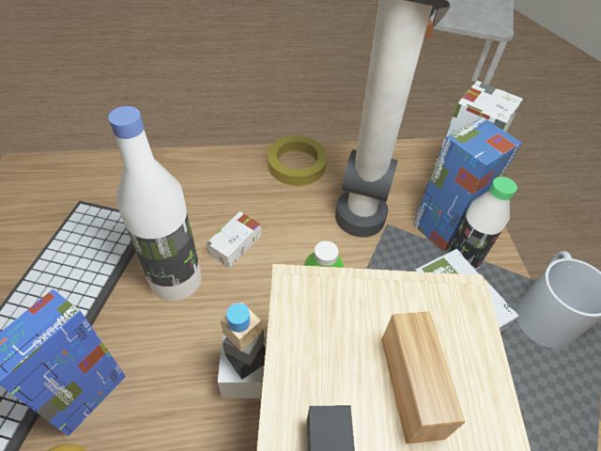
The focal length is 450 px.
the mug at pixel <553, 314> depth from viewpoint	59.0 cm
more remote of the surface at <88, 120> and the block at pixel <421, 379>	The surface at <88, 120>
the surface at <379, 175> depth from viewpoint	64.9 cm
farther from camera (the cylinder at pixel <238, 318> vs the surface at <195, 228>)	The surface at <195, 228>
